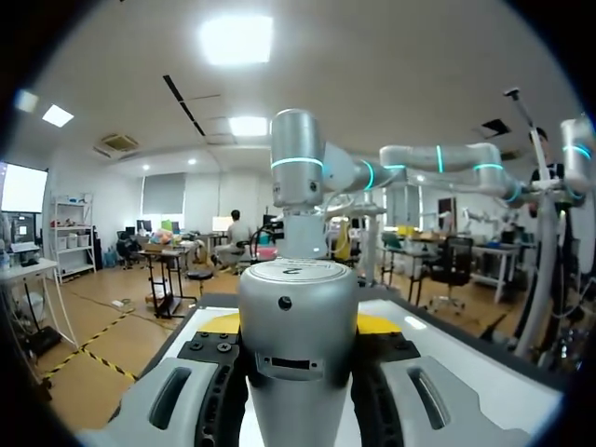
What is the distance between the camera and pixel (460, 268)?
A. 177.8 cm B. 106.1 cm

A.

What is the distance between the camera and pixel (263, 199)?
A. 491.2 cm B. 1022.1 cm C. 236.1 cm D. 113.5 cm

A.

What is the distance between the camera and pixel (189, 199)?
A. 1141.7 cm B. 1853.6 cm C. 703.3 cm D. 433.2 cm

D.

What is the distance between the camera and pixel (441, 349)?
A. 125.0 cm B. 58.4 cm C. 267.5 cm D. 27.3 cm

D.

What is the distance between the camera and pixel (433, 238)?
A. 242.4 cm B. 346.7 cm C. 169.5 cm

B.

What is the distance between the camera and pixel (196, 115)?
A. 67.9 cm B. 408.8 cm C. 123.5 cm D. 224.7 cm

D.

